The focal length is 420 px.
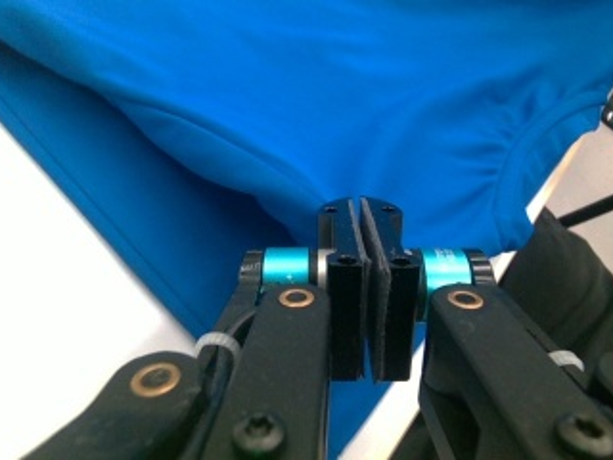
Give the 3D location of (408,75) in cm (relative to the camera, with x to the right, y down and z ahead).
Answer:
(5.3, -7.9, 21.2)

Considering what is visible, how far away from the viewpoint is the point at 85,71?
143 millimetres

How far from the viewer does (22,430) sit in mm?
110

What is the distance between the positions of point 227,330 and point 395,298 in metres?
0.033

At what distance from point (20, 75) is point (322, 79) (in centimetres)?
11.8

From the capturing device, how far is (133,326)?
0.131m

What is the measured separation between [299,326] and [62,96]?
0.443 ft

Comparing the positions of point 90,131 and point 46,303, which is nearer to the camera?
point 46,303

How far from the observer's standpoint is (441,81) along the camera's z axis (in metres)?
0.215

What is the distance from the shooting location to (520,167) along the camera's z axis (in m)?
0.199

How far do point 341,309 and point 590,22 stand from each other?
30.7 centimetres

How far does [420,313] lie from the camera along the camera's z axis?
0.087 metres

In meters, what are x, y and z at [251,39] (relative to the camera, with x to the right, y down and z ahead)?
(-0.024, -0.086, 0.188)

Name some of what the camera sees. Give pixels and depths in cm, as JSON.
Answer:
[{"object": "ribbed collar curve", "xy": [546, 135], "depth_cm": 21.5}]

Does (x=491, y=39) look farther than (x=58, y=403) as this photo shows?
Yes

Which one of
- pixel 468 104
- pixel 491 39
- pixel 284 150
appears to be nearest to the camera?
pixel 284 150

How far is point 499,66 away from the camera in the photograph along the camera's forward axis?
0.230 meters

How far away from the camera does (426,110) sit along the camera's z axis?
199mm
